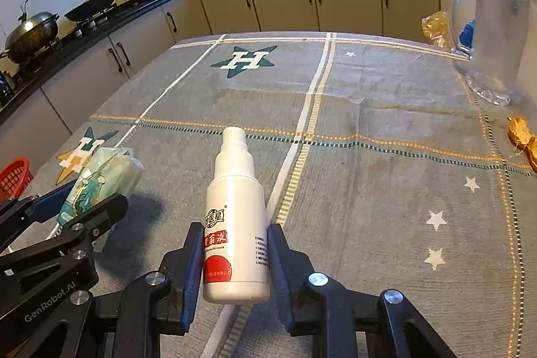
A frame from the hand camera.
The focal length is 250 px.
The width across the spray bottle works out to 29 mm.
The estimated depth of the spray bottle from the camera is 106 mm.
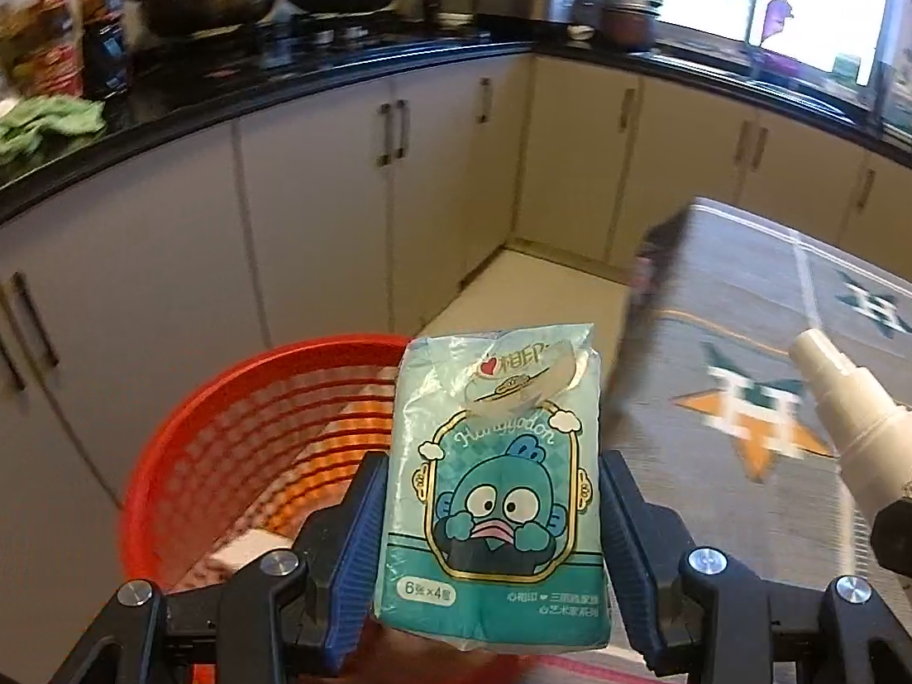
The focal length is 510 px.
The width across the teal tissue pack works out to 46 mm.
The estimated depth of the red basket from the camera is 251 mm.
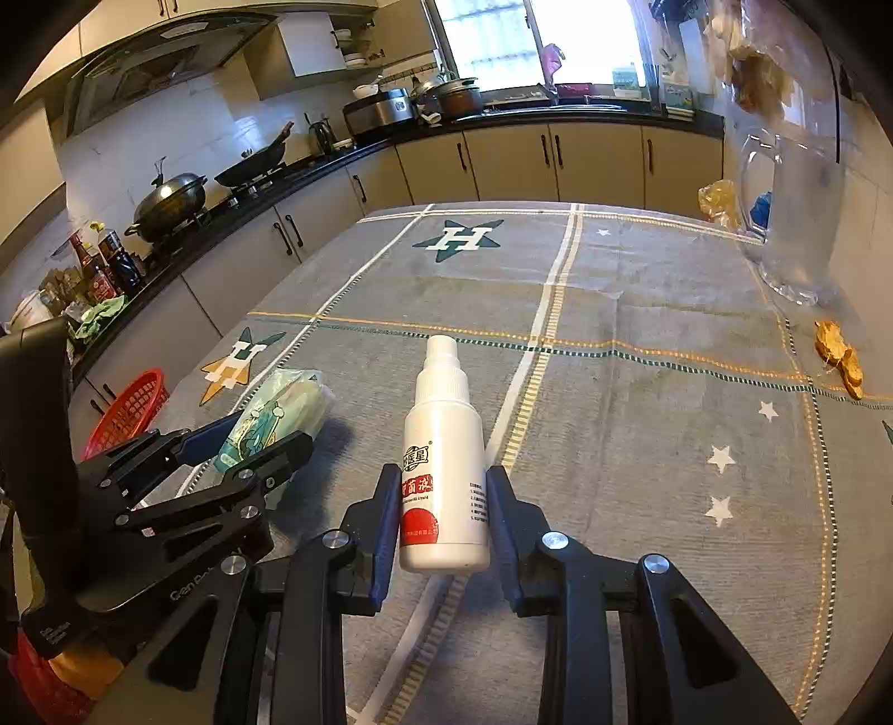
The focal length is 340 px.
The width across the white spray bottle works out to 29 mm.
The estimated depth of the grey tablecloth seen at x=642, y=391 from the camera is 174 mm.
